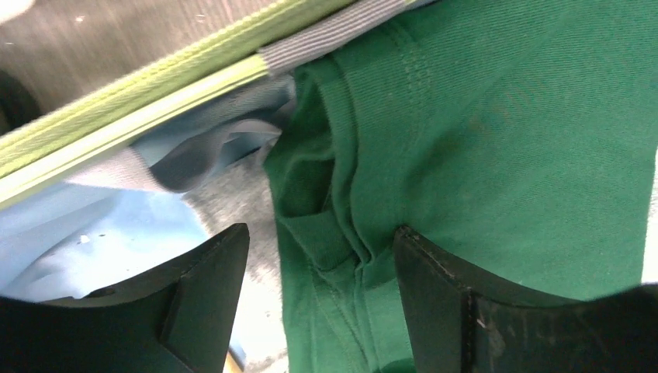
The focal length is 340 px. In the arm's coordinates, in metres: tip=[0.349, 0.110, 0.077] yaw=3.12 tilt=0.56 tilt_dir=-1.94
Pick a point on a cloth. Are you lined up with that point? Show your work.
Cloth: pixel (322, 231)
Spot straight below the gripper: (318, 231)
Error right in the picture ≈ -0.002 m
Error up in the picture ≈ 0.008 m
Picture right, in the arm's axes = (cos(yaw), sin(yaw)) = (cos(3.12), sin(3.12)) = (-1.000, 0.022)
Picture up, in the arm's axes = (-sin(yaw), cos(yaw)) = (-0.022, -1.000)
Move = error right × picture right + error up × picture up = -0.002 × (-1.000, 0.022) + 0.008 × (-0.022, -1.000) = (0.002, -0.008) m
Target = tip + move = (0.349, 0.110) + (0.002, -0.008) = (0.351, 0.102) m
Distance to move = √(0.002² + (-0.008)²) = 0.008 m
Lined up (within 0.02 m)? 0.008 < 0.02, so yes
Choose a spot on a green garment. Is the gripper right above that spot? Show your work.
Green garment: pixel (505, 140)
Spot straight below the gripper: (318, 231)
Error right in the picture ≈ 0.066 m
Error up in the picture ≈ 0.042 m
Picture right, in the arm's axes = (cos(yaw), sin(yaw)) = (cos(3.12), sin(3.12)) = (-1.000, 0.022)
Picture up, in the arm's axes = (-sin(yaw), cos(yaw)) = (-0.022, -1.000)
Move = error right × picture right + error up × picture up = 0.066 × (-1.000, 0.022) + 0.042 × (-0.022, -1.000) = (-0.067, -0.041) m
Target = tip + move = (0.349, 0.110) + (-0.067, -0.041) = (0.282, 0.069) m
Distance to move = √((-0.067)² + (-0.041)²) = 0.079 m
Lined up (within 0.02 m)? 0.079 ≥ 0.02, so no
